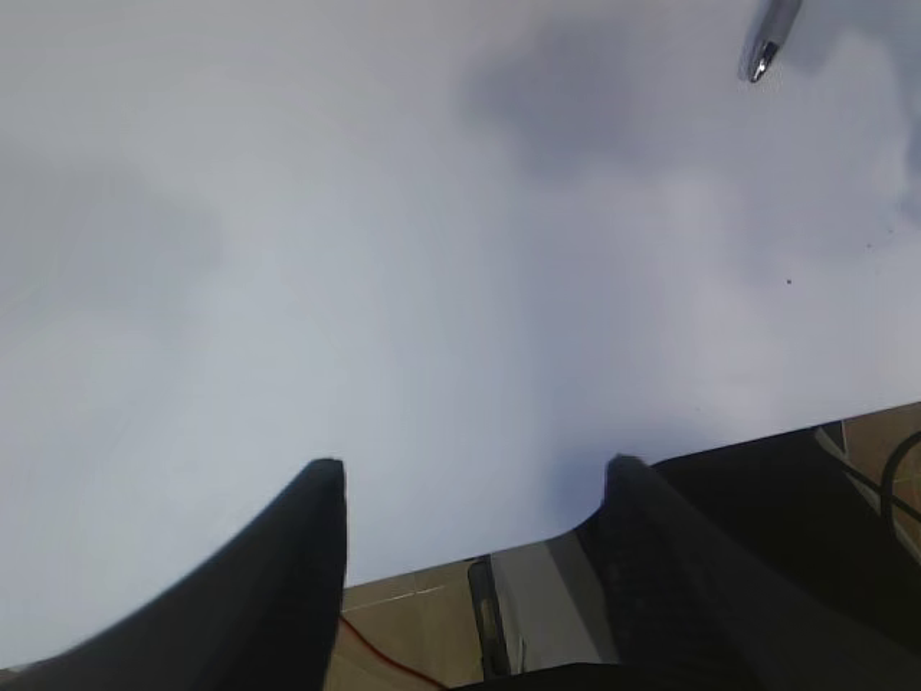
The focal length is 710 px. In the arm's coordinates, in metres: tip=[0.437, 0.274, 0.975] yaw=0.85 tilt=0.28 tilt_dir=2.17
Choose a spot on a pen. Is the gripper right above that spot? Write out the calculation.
Pen: at (779, 20)
Where the gripper would land: (435, 349)
Error right in the image ≈ 0.148 m
Error up in the image ≈ 0.144 m
Image right, in the arm's axes = (cos(yaw), sin(yaw)) = (cos(0.85), sin(0.85)) = (0.660, 0.751)
Image up, in the arm's axes = (-sin(yaw), cos(yaw)) = (-0.751, 0.660)
Move = error right × image right + error up × image up = 0.148 × (0.660, 0.751) + 0.144 × (-0.751, 0.660) = (-0.010, 0.206) m
Goal = tip + move = (0.437, 0.274) + (-0.010, 0.206) = (0.427, 0.480) m
Distance to move = √((-0.010)² + 0.206²) = 0.206 m
Lined up (within 0.02 m)? 0.206 ≥ 0.02, so no
